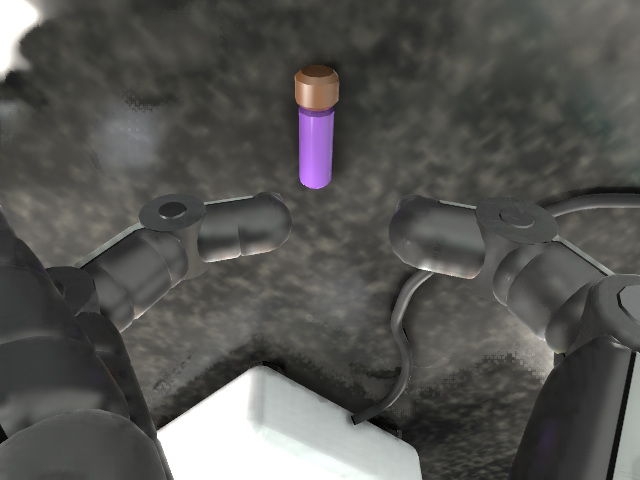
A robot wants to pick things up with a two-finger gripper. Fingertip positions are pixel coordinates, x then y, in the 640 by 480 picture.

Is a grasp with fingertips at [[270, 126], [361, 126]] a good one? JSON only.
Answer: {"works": true}

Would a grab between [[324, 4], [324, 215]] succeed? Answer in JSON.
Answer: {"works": true}

